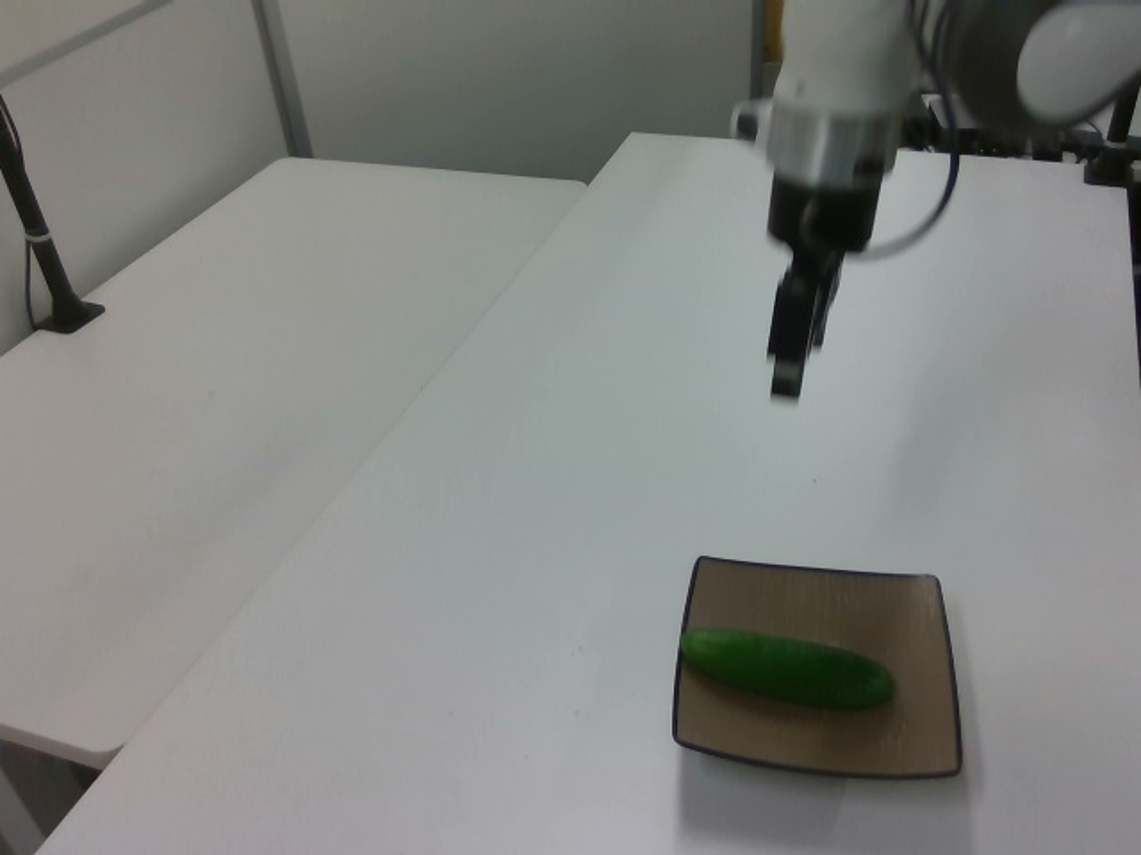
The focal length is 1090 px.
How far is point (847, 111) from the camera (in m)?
0.700
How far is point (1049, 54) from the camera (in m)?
0.602
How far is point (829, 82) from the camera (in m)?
0.696
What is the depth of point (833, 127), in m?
0.706
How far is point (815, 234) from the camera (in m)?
0.754
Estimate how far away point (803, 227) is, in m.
0.755
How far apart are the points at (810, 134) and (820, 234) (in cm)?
7.2
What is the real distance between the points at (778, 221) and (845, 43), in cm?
13.4
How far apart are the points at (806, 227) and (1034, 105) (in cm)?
17.4
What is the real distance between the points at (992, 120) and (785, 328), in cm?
19.1
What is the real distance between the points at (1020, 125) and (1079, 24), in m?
0.061
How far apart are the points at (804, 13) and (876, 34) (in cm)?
4.6
